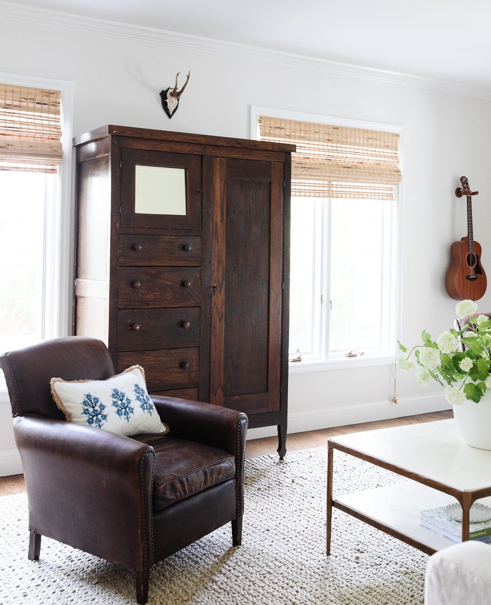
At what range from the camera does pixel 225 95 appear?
395 centimetres

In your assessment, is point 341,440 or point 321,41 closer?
point 341,440

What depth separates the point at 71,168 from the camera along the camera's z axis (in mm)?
3514

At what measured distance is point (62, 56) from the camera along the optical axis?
3.44 metres

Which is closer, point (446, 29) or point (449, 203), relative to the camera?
point (446, 29)

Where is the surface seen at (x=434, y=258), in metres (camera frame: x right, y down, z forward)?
(1.45, -0.34, 4.89)

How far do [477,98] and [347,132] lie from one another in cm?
133

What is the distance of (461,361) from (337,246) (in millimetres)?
2307

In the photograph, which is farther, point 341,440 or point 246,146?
point 246,146

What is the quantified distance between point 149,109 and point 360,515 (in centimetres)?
255

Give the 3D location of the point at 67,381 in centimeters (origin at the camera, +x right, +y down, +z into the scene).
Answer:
(-70, 31, 248)

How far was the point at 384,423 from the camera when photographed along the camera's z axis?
4.63 metres

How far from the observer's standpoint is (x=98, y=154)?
3.23 meters

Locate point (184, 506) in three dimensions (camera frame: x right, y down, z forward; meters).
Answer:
(-0.22, 0.73, 2.26)

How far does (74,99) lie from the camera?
3494mm

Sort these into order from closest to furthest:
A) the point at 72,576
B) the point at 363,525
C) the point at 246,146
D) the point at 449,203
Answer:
1. the point at 72,576
2. the point at 363,525
3. the point at 246,146
4. the point at 449,203

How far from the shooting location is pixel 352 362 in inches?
179

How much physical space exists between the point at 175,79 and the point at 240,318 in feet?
4.89

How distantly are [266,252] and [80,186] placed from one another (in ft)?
3.57

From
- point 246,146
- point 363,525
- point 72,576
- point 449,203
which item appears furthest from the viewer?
point 449,203

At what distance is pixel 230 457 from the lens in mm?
2452

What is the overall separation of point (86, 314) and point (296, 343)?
1.59 metres

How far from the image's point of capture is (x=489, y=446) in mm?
2304
